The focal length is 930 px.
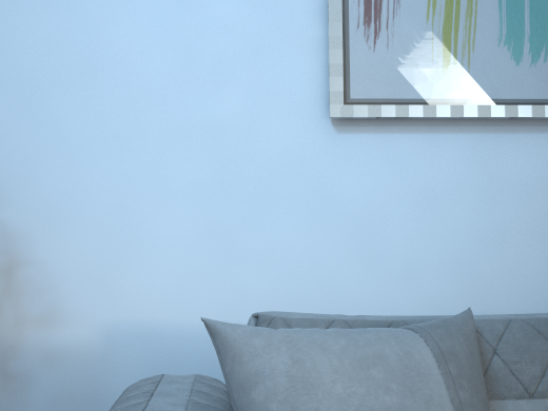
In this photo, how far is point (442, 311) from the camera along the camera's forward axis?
242 cm

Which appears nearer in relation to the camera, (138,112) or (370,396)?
(370,396)

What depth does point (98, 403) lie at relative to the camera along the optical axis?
2.36m

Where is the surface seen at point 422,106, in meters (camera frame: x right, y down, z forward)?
(0.38, -0.26, 2.41)

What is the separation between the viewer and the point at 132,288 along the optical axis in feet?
7.82

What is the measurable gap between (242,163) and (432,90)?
1.74 feet

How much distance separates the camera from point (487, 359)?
5.78 feet

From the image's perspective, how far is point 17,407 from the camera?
7.72 feet

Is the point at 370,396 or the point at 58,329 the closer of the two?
the point at 370,396

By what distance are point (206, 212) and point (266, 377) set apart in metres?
0.98

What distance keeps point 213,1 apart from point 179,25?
4.3 inches

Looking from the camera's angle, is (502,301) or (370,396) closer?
(370,396)

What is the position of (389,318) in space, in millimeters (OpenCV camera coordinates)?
(227, 222, 1836)

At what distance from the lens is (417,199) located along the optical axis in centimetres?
243

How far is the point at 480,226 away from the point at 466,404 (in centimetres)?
96

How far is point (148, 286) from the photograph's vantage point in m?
2.38

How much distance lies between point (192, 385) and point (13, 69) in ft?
3.25

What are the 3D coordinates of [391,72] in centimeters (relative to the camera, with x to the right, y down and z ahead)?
(31, -35, 241)

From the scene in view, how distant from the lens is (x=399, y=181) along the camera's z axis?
243 centimetres

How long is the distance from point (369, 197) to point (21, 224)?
2.91ft

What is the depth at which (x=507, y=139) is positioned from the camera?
245 cm
